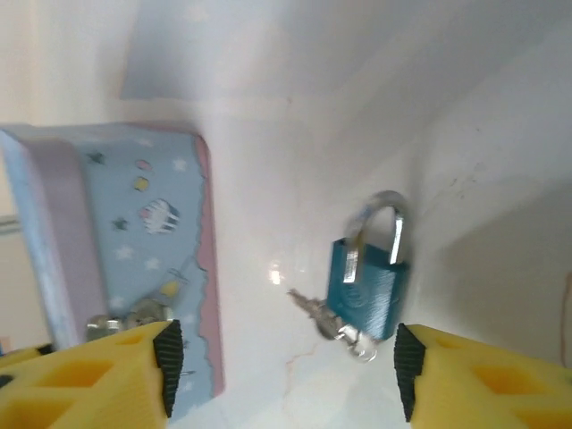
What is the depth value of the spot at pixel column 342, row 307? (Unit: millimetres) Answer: Approximately 114 millimetres.
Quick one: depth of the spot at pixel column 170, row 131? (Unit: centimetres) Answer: It's 17.3 centimetres away.
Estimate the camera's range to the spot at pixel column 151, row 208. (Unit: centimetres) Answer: The depth is 16.1 centimetres.
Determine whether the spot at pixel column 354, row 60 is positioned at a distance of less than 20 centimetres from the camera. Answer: yes
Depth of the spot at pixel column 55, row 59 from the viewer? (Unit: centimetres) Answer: Roughly 37.0 centimetres from the viewpoint.
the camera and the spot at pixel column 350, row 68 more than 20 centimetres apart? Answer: no
